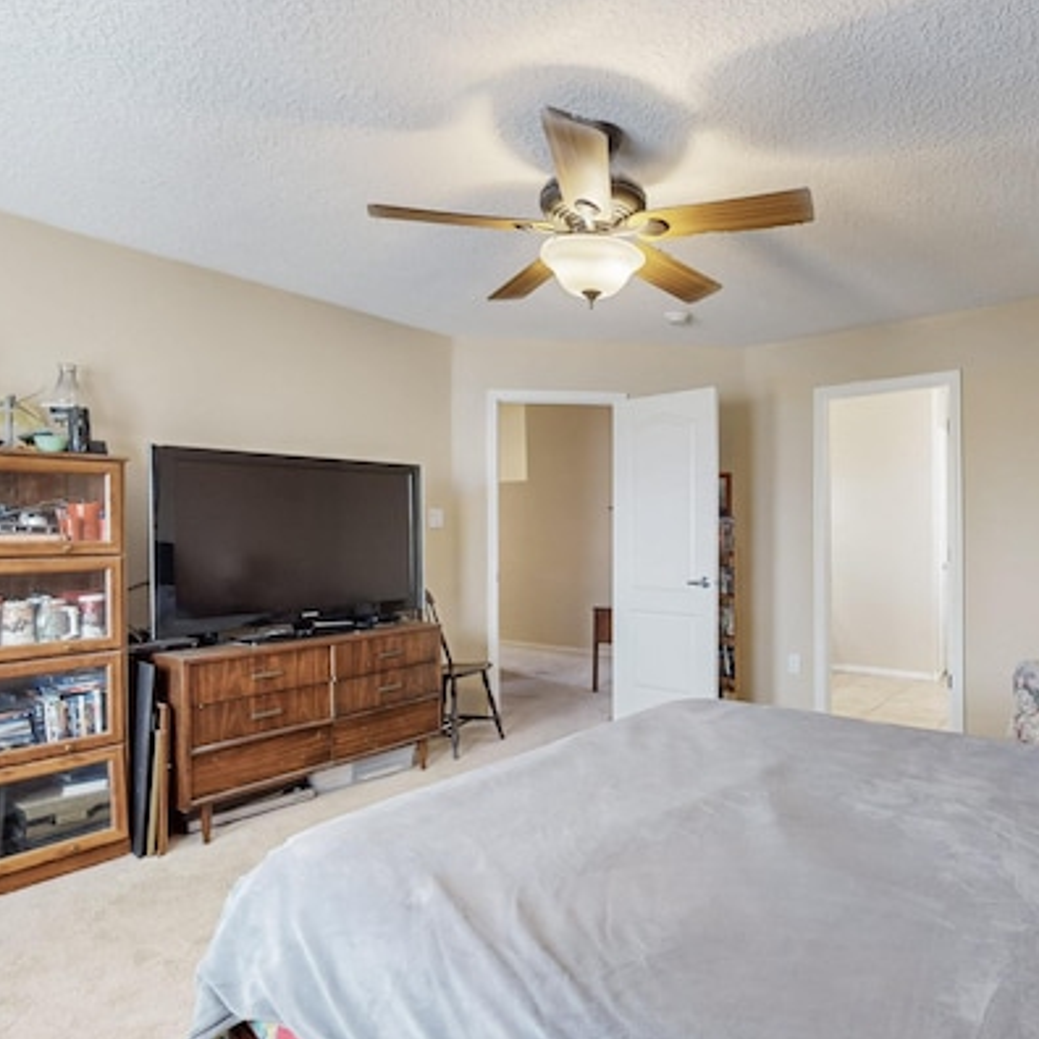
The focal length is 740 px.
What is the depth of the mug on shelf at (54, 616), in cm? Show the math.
Endpoints: (34, 619), (80, 619)
Real size ≈ 16.5 cm
Size in pixels = 80 − 34 = 46 px
Depth = focal length × real size / size in pixels = 740 × 16.5 / 46 = 265.4 cm
